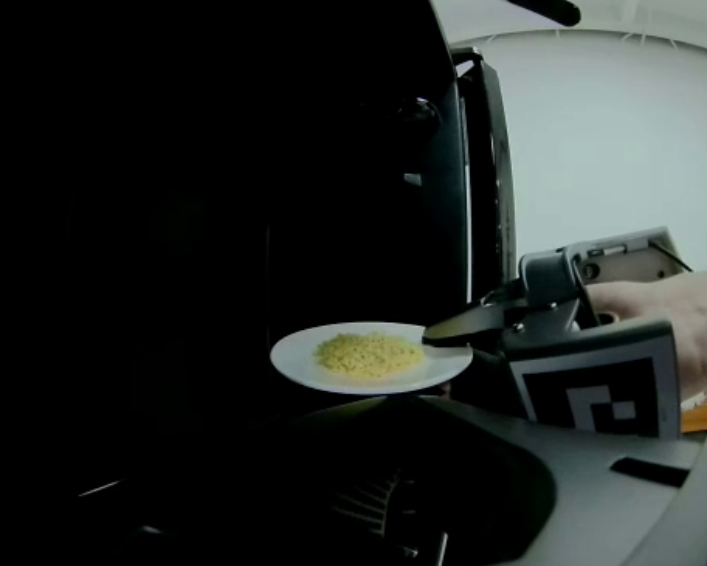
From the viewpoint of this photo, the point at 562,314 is 0.074 metres away.
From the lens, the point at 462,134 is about 0.226 metres away.
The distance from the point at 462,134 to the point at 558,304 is 0.237 metres.
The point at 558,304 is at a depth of 0.082 metres.
